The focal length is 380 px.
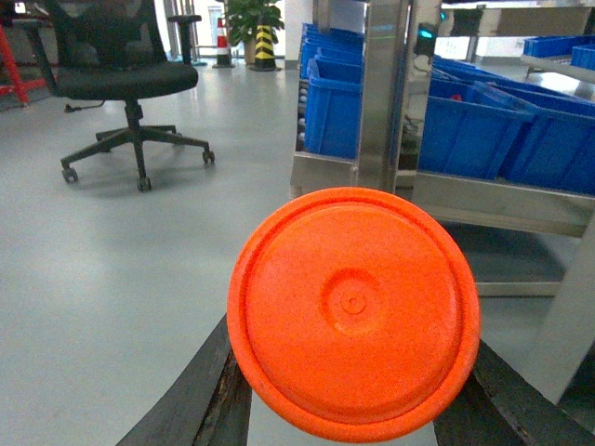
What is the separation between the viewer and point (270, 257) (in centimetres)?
7.0

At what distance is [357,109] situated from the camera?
782 millimetres

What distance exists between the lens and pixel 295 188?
869 mm

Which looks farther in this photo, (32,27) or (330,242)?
(32,27)

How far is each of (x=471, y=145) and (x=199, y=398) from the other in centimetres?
88.4

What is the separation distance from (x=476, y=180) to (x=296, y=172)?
1.314ft

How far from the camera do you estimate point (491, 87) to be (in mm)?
979

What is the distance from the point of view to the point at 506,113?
2.558 feet

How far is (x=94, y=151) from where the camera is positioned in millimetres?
1620

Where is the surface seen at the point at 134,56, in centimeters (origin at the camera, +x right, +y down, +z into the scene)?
(-77.3, -79.7, 169.1)

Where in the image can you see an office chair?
[125,83]

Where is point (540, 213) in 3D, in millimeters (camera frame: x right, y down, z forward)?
(551, -43, 871)

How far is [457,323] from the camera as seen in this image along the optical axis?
66mm

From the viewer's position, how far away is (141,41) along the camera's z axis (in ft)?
5.53

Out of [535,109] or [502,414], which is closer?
[502,414]

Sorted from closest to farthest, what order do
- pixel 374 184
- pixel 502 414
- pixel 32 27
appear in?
pixel 502 414, pixel 374 184, pixel 32 27

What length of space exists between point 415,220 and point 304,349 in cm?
3.1
